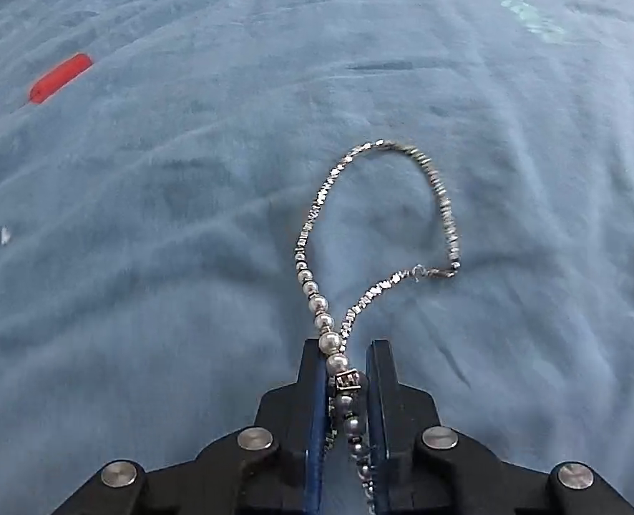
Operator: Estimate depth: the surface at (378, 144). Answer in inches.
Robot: 7.2in
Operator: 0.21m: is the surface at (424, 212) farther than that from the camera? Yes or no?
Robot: no
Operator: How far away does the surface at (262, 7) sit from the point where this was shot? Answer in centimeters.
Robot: 26.5cm
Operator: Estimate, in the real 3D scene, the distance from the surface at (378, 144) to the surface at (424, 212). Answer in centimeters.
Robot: 4.0cm
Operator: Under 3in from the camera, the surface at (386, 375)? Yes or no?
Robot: no
